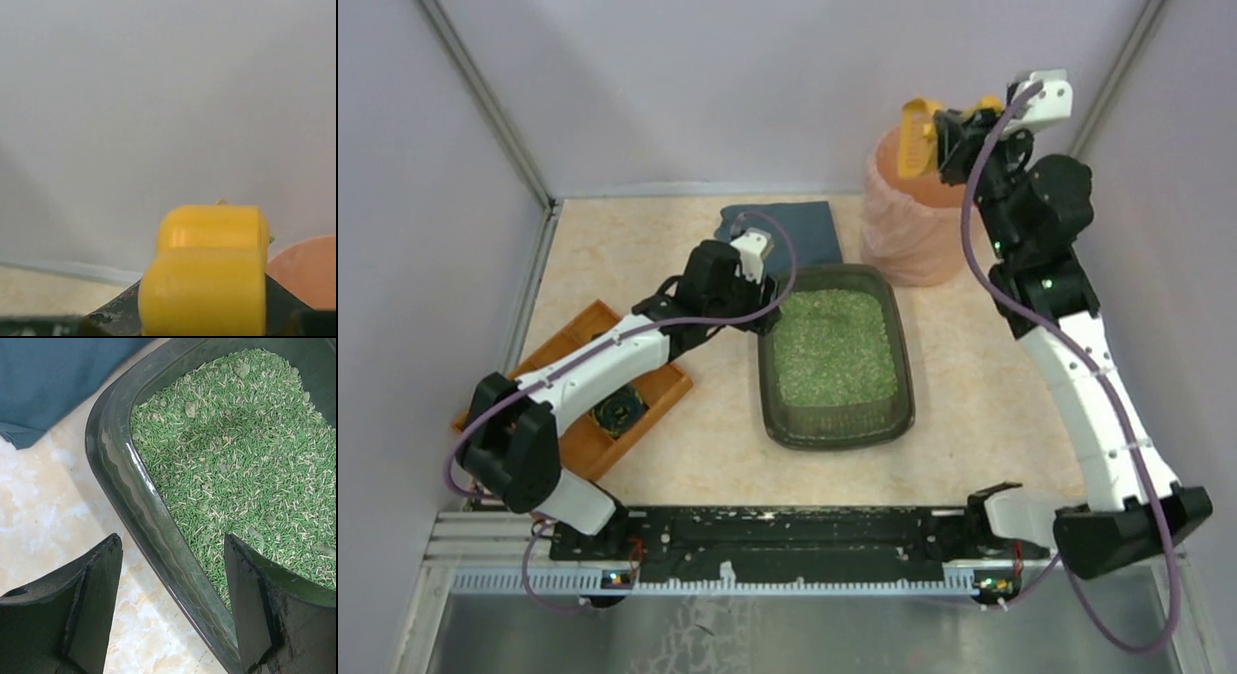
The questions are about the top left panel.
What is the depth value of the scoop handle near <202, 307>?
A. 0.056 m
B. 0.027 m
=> A
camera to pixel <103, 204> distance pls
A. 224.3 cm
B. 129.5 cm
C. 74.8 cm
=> C
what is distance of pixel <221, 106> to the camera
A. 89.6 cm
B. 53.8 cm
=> B
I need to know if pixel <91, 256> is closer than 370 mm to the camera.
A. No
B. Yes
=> A
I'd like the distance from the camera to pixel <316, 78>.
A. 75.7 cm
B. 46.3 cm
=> B
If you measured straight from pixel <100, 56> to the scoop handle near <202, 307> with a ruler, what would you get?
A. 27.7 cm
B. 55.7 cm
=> B
